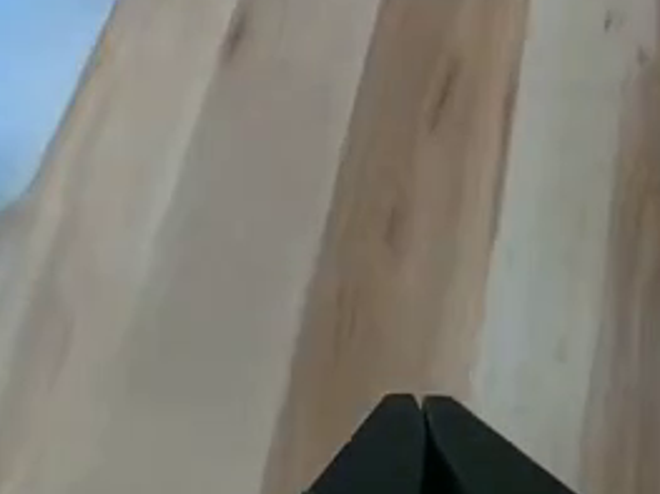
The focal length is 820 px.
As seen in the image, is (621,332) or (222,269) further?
(222,269)

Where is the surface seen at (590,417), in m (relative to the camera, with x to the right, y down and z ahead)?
(0.059, 0.039, 0.180)

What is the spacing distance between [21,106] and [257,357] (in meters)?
0.093

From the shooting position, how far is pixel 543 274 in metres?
0.198

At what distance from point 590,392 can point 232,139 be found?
0.117 meters

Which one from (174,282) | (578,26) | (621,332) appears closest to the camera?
(621,332)

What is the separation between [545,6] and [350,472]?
193 mm

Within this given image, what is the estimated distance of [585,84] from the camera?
22.3 centimetres

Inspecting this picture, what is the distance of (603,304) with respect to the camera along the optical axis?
193mm

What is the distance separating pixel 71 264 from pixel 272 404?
2.72 inches

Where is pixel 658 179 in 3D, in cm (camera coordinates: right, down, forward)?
(8.4, -1.7, 20.6)

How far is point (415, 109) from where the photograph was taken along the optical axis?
0.227m

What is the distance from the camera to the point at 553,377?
0.610ft

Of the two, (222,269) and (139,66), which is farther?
(139,66)

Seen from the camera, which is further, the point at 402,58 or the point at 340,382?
the point at 402,58

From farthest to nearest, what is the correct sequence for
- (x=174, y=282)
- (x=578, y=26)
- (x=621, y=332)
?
(x=578, y=26) > (x=174, y=282) > (x=621, y=332)

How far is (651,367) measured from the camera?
184mm

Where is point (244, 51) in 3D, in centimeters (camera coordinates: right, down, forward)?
(-2.5, -5.7, 24.4)

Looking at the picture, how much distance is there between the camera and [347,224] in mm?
213

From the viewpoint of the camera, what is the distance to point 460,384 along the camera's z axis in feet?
0.617

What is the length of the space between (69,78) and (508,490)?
7.99 inches

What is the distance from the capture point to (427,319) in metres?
0.197
